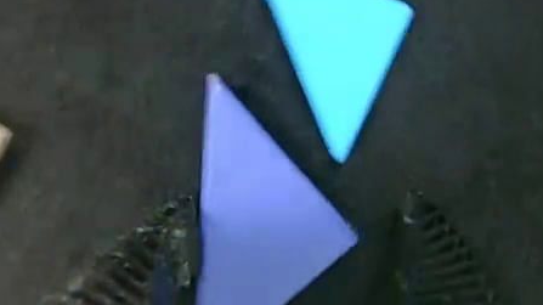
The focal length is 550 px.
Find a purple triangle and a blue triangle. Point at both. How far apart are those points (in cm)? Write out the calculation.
Purple triangle: at (272, 233), depth ~ 12.0 cm
Blue triangle: at (343, 28), depth ~ 11.0 cm
Gap across the image ~ 4.5 cm
Depth gap = 12.0 - 11.0 = 1.0 cm
Straight-line distance = sqrt(gap across the image**2 + depth gap**2) = sqrt(4.5**2 + 1.0**2) = 4.6 cm
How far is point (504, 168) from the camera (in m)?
0.130
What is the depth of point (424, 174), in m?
0.128
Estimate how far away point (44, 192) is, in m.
0.118
